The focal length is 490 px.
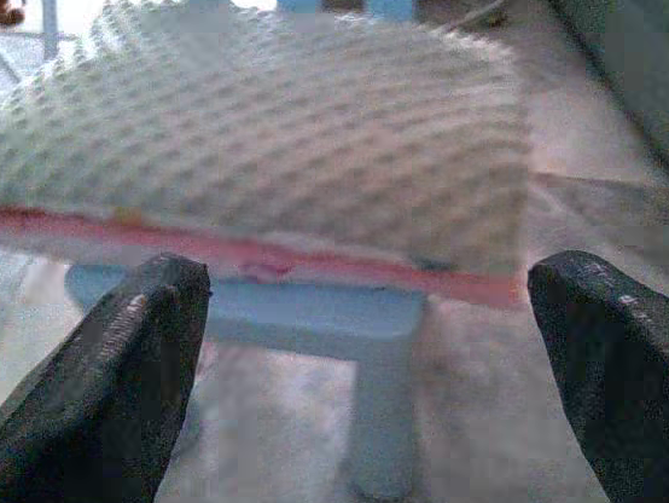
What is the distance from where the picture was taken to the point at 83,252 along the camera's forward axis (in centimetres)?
36.7

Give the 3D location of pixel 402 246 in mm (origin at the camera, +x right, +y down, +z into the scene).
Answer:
(41, -3, 294)

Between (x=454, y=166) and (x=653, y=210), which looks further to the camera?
(x=653, y=210)

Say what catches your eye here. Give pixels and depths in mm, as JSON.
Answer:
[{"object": "pillow", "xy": [262, 123], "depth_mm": 316}]

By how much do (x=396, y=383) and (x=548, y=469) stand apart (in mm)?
283

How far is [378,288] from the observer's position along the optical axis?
348 mm

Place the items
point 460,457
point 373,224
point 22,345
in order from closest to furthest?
point 373,224 < point 460,457 < point 22,345

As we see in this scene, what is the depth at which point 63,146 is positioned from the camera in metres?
0.320

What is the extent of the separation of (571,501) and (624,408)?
0.579 m

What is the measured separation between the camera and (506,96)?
337mm

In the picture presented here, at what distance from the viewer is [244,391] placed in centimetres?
64.1

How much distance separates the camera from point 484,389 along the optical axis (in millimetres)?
631

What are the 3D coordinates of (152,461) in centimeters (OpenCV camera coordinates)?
(-2.8, 3.2, 7.5)

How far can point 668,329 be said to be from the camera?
0.068 metres

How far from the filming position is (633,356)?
0.229ft

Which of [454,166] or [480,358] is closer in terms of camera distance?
[454,166]

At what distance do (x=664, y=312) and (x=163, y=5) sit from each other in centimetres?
47.2

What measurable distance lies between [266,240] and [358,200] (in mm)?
66
